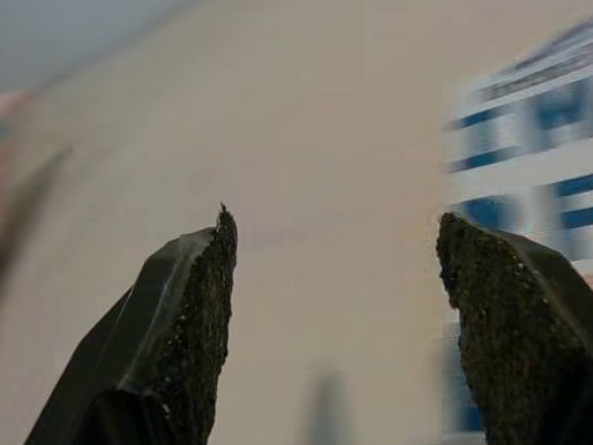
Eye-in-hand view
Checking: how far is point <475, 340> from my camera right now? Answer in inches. 3.5 in
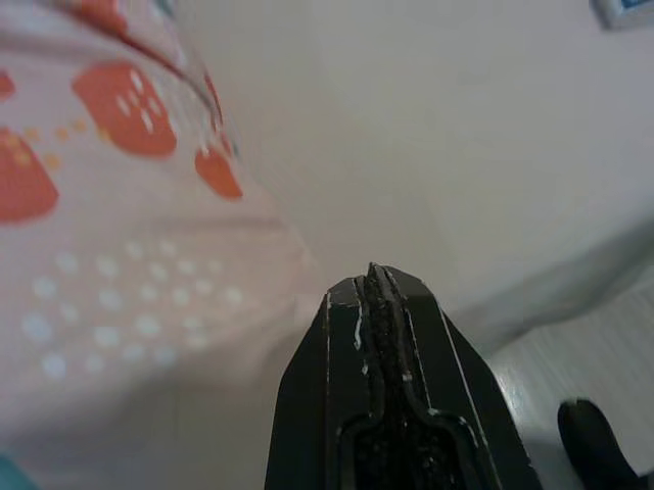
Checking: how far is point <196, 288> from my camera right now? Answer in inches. 4.2 in
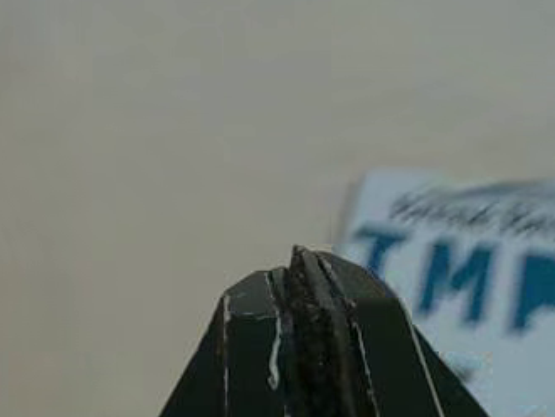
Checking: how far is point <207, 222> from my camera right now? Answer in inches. 8.6 in
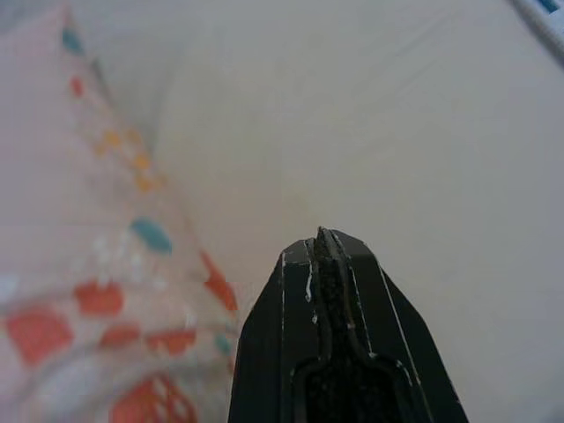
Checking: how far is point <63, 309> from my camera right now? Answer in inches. 4.9 in
